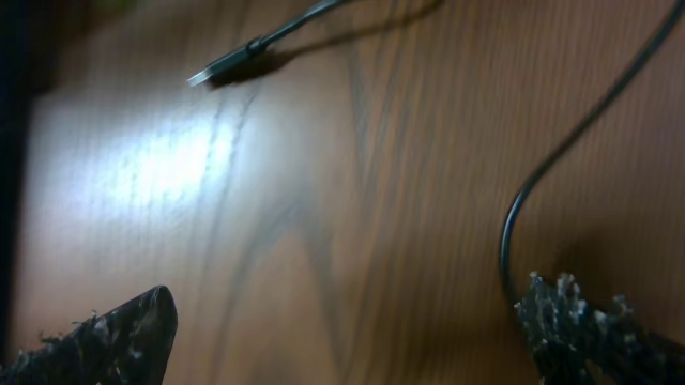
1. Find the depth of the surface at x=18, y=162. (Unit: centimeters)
Roughly 21.2 cm.
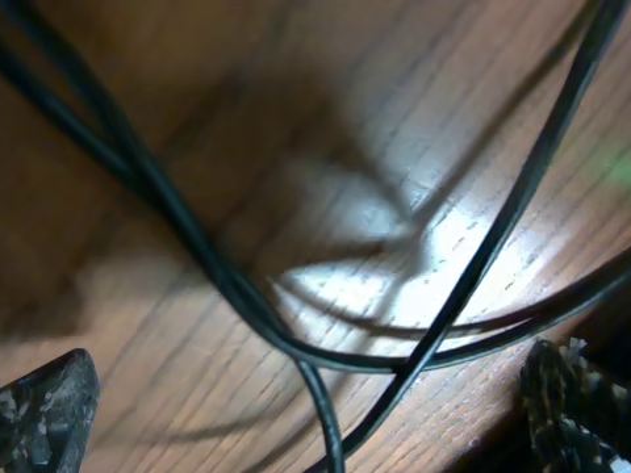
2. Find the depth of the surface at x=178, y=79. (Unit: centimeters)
Roughly 9.3 cm.
